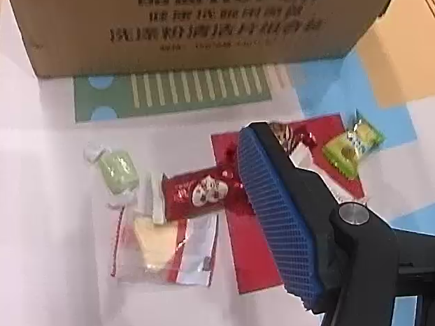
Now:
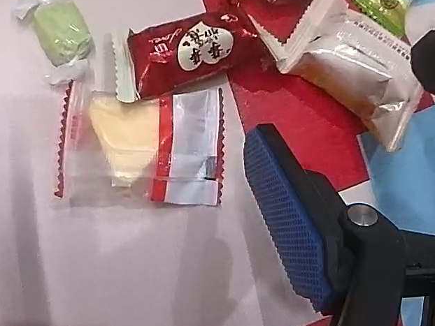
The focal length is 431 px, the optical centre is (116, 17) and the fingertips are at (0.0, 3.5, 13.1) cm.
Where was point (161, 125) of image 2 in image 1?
[178, 237]
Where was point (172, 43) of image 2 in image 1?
[189, 189]
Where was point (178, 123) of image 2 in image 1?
[189, 236]
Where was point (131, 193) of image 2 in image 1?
[157, 277]
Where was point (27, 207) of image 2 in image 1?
[92, 282]
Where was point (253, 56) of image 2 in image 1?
[240, 197]
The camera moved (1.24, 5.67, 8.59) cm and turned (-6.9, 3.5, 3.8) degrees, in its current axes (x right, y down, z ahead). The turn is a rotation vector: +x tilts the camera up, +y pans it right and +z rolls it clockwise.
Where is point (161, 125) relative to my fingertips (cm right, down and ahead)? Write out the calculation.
Same point in image 1: (178, 237)
Lens distortion: too large to triangulate
Depth by eye ≈ 14.4 cm
Right of the camera = (x − centre x) × depth ÷ focal length = (161 − 116) × 14.4 ÷ 431 = 1.5 cm
Down from the camera = (y − centre y) × depth ÷ focal length = (125 − 17) × 14.4 ÷ 431 = 3.6 cm
Offset = (right, down, depth) − fingertips = (1.5, 3.6, 14.4) − (0.0, 3.5, 13.1) = (1.5, 0.1, 1.3) cm
Between the fingers? maybe
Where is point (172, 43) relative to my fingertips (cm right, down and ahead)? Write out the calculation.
Same point in image 1: (189, 189)
Lens distortion: too large to triangulate
Depth by eye ≈ 14.9 cm
Right of the camera = (x − centre x) × depth ÷ focal length = (172 − 116) × 14.9 ÷ 431 = 1.9 cm
Down from the camera = (y − centre y) × depth ÷ focal length = (43 − 17) × 14.9 ÷ 431 = 0.9 cm
Offset = (right, down, depth) − fingertips = (1.9, 0.9, 14.9) − (0.0, 3.5, 13.1) = (1.9, -2.6, 1.8) cm
Between the fingers? no
